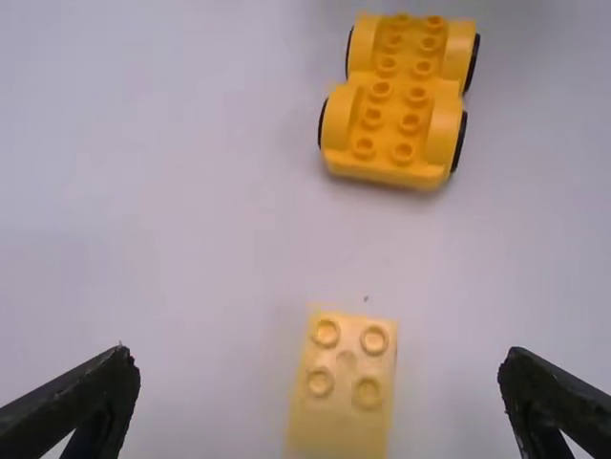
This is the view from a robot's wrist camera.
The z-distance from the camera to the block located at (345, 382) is 0.121 meters.
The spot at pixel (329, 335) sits 0.128 meters from the camera.
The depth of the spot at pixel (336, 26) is 0.224 meters.
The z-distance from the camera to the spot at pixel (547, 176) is 0.164 meters.
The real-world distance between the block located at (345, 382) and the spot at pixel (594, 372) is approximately 0.089 meters.
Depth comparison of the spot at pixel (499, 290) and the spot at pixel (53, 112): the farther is the spot at pixel (53, 112).
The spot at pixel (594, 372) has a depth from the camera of 0.130 meters.
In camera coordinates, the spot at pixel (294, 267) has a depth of 0.162 meters.
